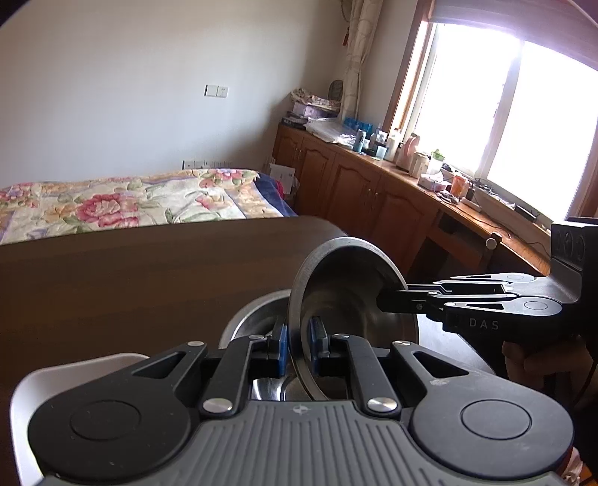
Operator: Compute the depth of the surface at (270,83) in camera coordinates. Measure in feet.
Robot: It's 6.1 feet away.
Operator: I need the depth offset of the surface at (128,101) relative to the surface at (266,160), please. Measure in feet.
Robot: Around -2.9 feet, I think.
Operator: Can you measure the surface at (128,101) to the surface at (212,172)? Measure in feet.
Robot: Best guess: 3.2 feet.
